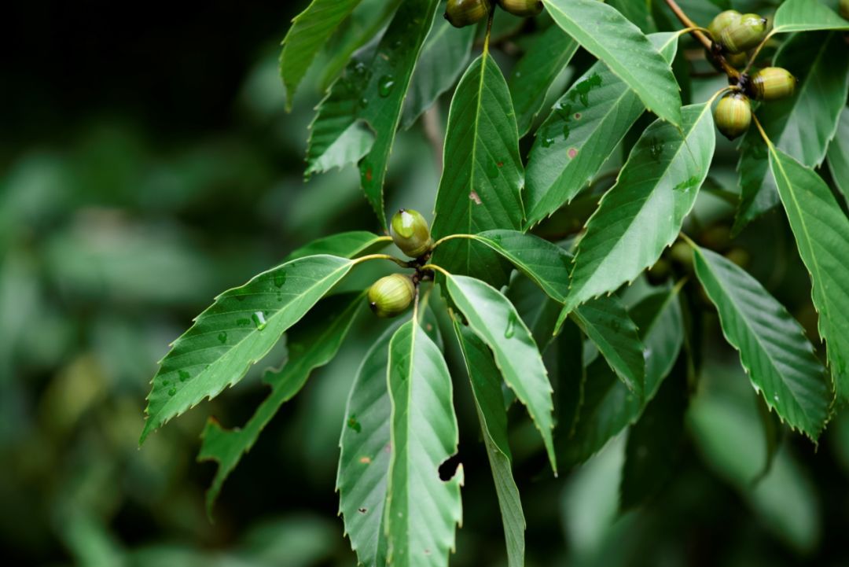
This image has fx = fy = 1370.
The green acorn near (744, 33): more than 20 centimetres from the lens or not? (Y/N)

Y.

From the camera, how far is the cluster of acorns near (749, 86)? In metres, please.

0.49 metres.

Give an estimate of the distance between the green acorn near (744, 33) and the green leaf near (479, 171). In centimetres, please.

11 centimetres.

